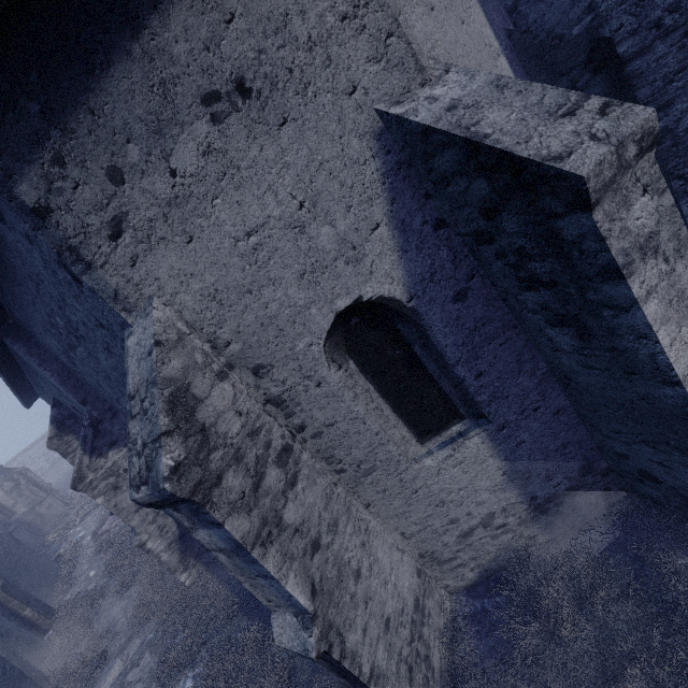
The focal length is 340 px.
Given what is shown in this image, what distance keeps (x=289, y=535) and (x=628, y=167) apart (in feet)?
12.2

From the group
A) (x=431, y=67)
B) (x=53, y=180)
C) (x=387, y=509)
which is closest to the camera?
(x=431, y=67)

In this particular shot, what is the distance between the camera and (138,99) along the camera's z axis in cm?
264

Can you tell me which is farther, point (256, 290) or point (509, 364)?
point (509, 364)

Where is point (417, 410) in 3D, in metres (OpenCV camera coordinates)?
(0.80, 0.72, 3.73)

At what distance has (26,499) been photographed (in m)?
28.5

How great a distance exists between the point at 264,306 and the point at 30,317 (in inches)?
208

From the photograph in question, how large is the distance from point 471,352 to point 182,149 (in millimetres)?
3097

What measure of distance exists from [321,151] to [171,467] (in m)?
2.73

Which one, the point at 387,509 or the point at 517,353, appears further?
the point at 387,509

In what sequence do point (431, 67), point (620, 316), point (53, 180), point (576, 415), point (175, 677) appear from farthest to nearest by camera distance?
point (175, 677) → point (576, 415) → point (53, 180) → point (431, 67) → point (620, 316)

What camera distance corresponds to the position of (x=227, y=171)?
2.82m

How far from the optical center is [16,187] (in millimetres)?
2871

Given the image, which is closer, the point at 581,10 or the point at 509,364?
the point at 509,364

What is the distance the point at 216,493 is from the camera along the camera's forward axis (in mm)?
2777

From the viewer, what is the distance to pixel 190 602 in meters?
7.72

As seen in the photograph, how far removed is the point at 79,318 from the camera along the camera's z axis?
165 inches

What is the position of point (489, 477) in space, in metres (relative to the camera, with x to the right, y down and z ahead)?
(1.67, 1.53, 3.94)

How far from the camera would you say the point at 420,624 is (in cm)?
391

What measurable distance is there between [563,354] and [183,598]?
950cm

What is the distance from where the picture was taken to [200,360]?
10.4ft

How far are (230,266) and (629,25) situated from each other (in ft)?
14.8

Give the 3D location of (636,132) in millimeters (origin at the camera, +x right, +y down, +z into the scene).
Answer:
(1705, -1229, 2002)
